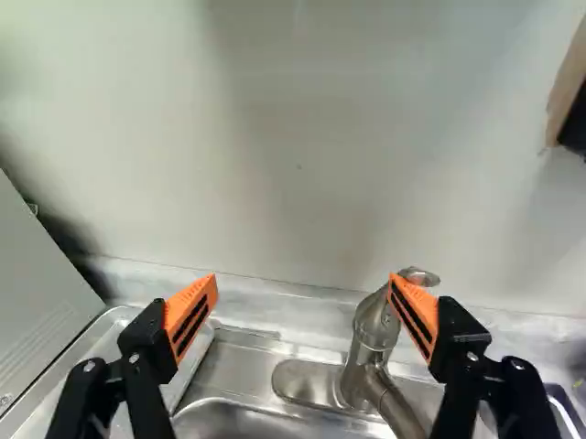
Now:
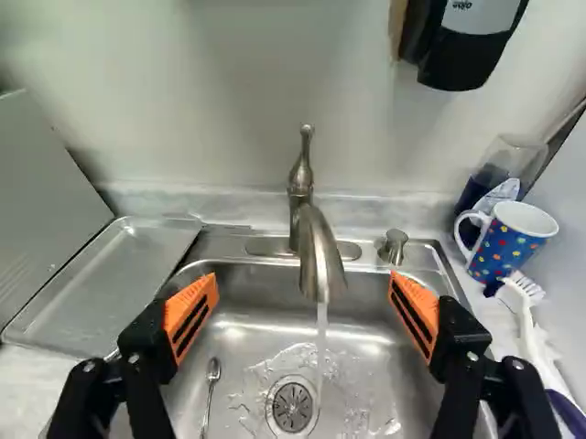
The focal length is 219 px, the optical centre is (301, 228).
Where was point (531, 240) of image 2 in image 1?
out of view
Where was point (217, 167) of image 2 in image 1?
[243, 258]
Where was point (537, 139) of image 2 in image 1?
out of view
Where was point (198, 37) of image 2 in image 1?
[236, 101]
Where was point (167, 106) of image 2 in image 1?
[184, 185]
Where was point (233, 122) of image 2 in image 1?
[273, 209]
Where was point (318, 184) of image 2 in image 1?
hidden
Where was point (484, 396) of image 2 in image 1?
on the gripper
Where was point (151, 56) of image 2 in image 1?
[168, 123]
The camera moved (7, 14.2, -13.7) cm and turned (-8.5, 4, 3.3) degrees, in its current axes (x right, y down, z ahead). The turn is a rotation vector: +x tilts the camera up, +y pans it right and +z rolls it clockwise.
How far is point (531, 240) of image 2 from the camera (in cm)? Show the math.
Match in image 1: out of view, so can't triangulate
Depth ≈ 33.5 cm
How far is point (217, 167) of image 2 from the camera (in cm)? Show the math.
Match in image 1: (243, 258)
Lens distortion: small
Without the rotation = (243, 258) rotated by (8.5, -4, -3.3) degrees = (228, 229)
Shift in y = 229 - 167 = 62 px
Pixels from centre = 229 - 228 = 1 px
Depth = (focal length · move down - pixels from centre · move ahead) / shift = (219 · 14.2 - 1 · (-13.7)) / 62 = (3109.8 - (-13.7)) / 62 = 3123.5 / 62 = 50.4 cm
